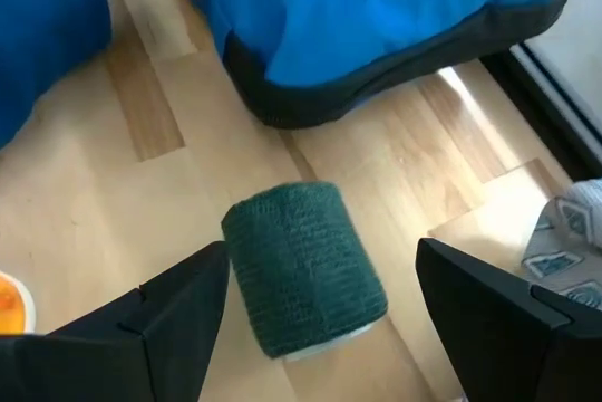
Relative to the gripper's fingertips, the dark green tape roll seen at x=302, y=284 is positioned 0.4 inches left, 0.3 inches down and 0.1 inches forward.
